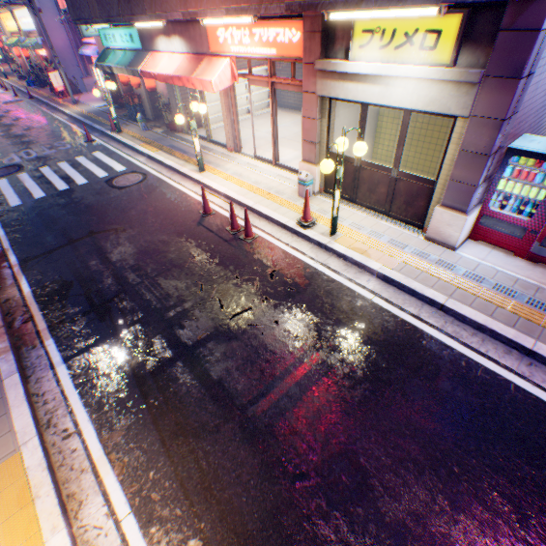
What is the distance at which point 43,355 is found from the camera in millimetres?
5529

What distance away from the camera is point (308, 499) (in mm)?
3759

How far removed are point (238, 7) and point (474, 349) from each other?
8478mm

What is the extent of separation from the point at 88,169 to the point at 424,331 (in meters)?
13.3

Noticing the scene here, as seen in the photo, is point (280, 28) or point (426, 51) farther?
point (280, 28)

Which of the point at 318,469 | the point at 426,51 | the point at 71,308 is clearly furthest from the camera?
the point at 71,308

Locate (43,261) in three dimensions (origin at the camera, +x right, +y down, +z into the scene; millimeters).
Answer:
(-5874, -295, 7745)

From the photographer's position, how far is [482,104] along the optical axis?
17.5ft

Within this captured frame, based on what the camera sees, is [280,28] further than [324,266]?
Yes

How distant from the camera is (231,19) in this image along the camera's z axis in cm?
780

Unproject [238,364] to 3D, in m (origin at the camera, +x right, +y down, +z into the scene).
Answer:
(-0.59, 1.55, 5.21)

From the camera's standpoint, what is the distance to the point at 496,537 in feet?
11.3

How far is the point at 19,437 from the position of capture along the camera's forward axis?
4242mm

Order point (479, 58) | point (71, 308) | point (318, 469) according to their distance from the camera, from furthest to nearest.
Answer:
point (71, 308) → point (479, 58) → point (318, 469)

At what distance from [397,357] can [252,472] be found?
2872 mm

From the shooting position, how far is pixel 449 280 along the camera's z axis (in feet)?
20.3

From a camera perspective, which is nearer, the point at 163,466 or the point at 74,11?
the point at 163,466

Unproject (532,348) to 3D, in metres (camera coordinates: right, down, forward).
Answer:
(4.08, 1.18, 4.96)

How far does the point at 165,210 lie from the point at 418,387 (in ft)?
26.7

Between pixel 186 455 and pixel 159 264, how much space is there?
449cm

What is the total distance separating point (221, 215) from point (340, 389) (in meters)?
6.01

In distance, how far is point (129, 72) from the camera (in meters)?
13.0

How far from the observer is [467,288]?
19.7 ft
